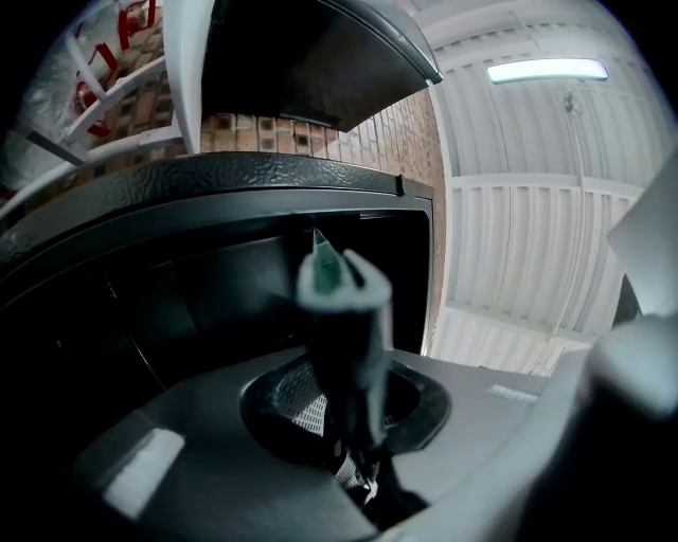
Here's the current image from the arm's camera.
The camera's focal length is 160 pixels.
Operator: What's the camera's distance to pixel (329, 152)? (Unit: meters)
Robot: Somewhere near 0.501 meters.
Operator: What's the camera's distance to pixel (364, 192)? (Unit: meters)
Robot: Somewhere near 0.113 meters.
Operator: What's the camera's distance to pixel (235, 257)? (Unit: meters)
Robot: Somewhere near 0.315 meters.
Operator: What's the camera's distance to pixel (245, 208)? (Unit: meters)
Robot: Somewhere near 0.066 meters.
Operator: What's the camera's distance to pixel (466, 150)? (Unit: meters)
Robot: Somewhere near 1.257 meters.
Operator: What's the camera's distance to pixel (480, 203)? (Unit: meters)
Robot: Somewhere near 1.352 meters.
